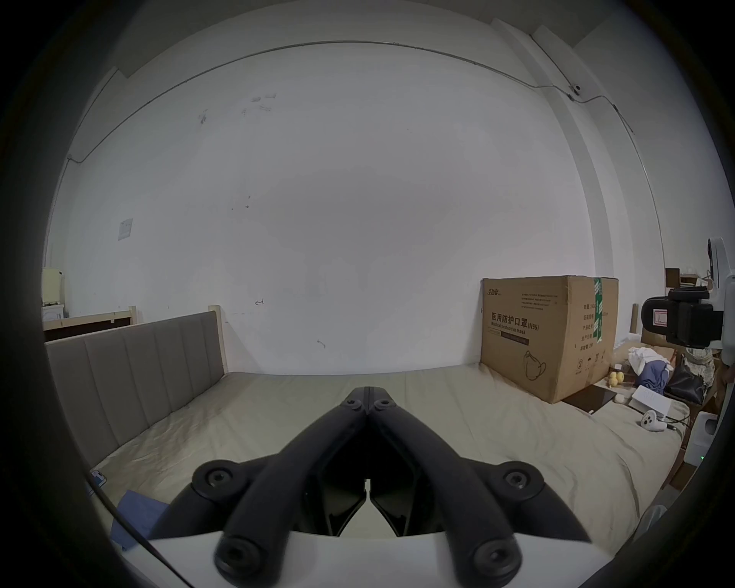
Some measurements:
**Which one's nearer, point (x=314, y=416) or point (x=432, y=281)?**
point (x=314, y=416)

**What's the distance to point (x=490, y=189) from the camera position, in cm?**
114.7

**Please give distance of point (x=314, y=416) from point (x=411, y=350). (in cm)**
64.2

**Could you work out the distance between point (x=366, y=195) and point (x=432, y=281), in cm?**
59.2

